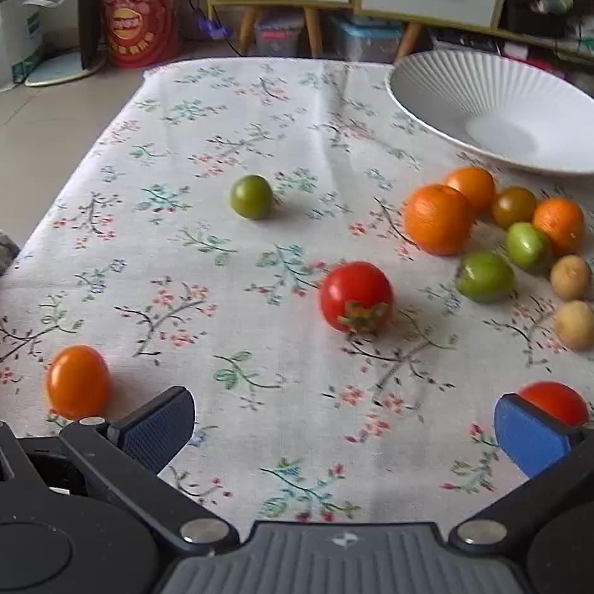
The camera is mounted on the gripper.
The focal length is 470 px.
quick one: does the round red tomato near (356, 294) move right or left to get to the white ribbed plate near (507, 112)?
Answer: right
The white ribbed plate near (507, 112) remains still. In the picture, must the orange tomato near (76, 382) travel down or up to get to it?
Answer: up
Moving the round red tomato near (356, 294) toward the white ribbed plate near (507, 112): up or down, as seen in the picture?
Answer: up
